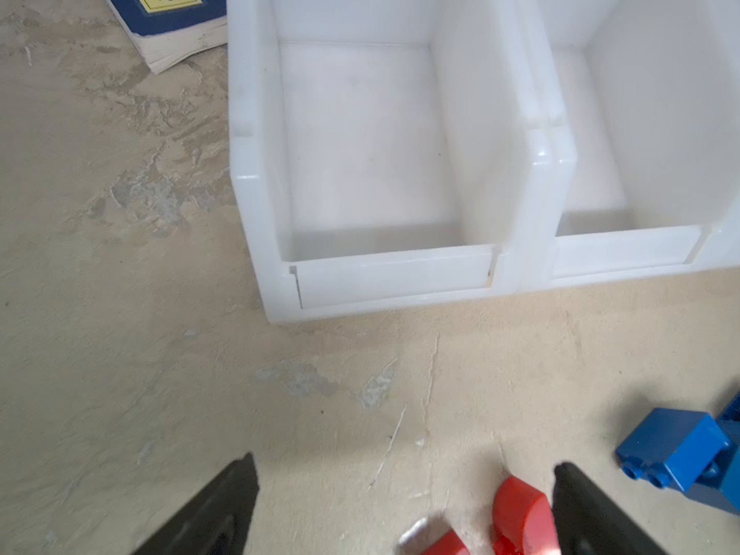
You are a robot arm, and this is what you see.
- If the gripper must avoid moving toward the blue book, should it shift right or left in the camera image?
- right
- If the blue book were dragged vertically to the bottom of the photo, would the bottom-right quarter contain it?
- no
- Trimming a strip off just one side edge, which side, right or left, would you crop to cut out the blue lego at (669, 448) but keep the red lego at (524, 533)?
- right
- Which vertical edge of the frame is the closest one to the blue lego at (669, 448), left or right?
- right
